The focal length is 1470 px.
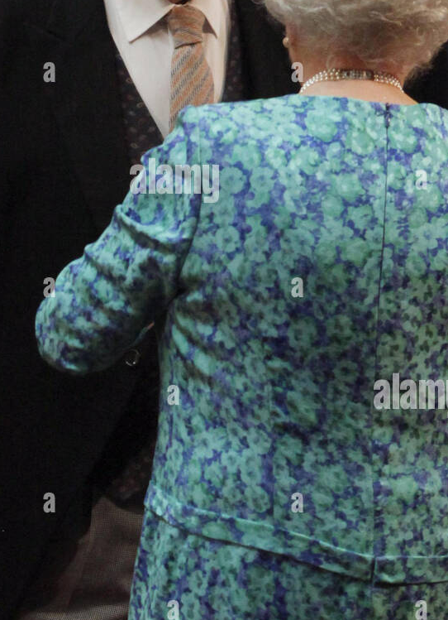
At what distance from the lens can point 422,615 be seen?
1521 mm

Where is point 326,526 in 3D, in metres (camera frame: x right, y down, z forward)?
(0.10, 0.21, 1.48)

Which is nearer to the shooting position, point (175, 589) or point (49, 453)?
point (175, 589)

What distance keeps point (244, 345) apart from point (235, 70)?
58 centimetres

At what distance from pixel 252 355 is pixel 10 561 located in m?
0.57

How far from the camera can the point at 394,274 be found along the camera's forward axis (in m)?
1.41

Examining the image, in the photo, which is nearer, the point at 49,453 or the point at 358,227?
the point at 358,227

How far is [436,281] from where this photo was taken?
4.67 ft

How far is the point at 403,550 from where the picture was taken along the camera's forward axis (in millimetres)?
1490

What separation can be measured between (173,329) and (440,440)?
0.96ft

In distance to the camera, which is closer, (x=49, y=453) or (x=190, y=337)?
(x=190, y=337)

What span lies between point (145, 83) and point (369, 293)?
0.56m

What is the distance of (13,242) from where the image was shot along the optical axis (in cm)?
180

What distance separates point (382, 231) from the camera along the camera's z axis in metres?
1.40

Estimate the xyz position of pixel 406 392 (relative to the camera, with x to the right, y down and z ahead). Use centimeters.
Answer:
(18, 8, 145)

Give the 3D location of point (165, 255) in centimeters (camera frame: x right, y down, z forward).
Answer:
(-6, -5, 141)

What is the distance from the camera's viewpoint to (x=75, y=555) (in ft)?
6.18

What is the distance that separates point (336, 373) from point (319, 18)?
35 centimetres

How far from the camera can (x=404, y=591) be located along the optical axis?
150cm

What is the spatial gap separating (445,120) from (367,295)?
20cm

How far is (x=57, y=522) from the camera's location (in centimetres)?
182
